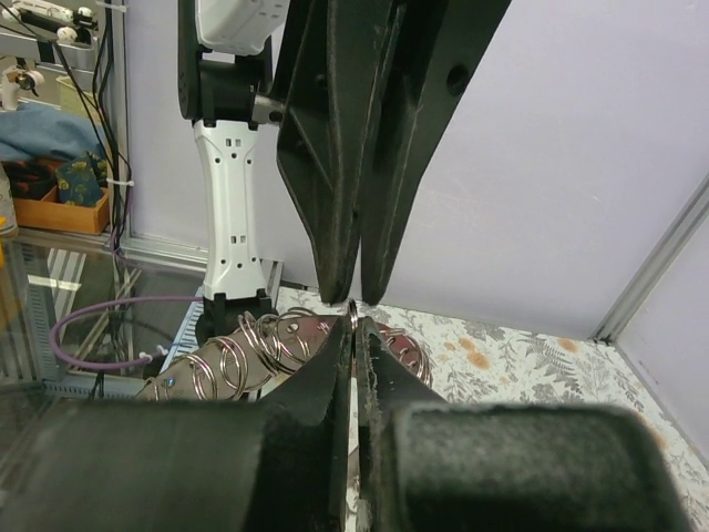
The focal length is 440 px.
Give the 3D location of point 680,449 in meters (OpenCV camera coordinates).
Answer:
(0.523, 0.290, 0.696)

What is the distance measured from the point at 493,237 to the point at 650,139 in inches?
12.09

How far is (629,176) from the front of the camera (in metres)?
0.77

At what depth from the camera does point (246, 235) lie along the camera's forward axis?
0.49 meters

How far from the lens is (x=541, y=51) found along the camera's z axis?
656 mm

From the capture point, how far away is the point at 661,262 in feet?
2.78

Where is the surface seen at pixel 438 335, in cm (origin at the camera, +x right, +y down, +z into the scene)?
(14.4, 11.6, 78.4)

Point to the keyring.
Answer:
(256,349)

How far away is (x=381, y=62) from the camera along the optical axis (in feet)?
0.45

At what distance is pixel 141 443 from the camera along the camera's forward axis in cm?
3.2

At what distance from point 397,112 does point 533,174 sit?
27.28 inches

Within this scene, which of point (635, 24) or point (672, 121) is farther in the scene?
point (672, 121)

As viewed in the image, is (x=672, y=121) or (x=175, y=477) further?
(x=672, y=121)

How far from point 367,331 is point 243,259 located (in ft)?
1.26

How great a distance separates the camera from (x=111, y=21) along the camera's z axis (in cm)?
59.9

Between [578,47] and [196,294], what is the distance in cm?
71.3

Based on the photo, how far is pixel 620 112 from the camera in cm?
71.0

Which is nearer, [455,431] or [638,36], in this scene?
[455,431]
